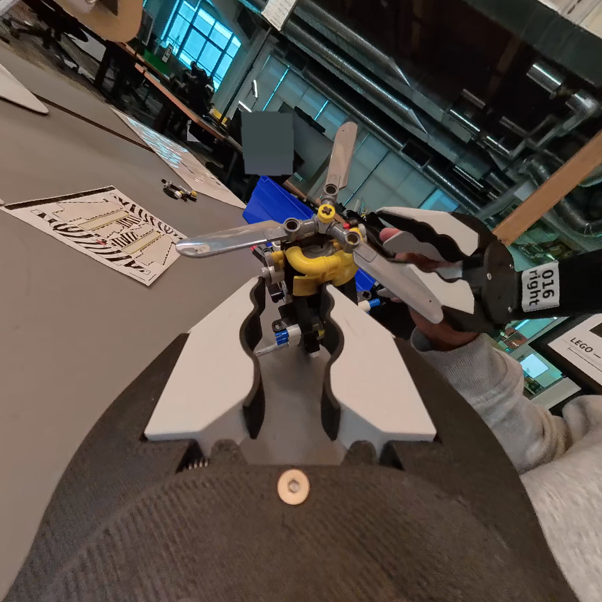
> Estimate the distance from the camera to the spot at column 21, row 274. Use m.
0.16
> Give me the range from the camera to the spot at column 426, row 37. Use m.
3.52
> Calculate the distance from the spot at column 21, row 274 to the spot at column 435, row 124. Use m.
5.84
